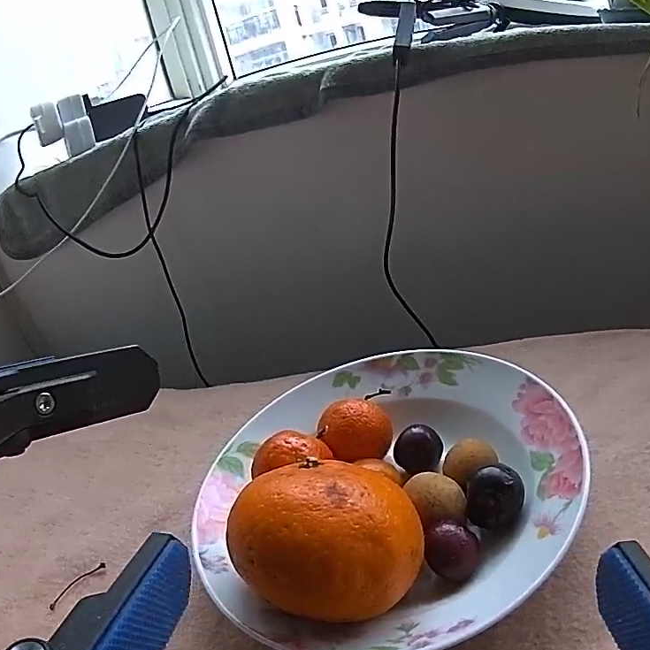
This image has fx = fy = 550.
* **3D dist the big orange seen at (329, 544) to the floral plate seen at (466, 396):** 13.2 cm
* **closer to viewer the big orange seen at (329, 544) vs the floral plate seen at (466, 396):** The big orange
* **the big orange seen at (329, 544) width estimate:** 7.0 cm
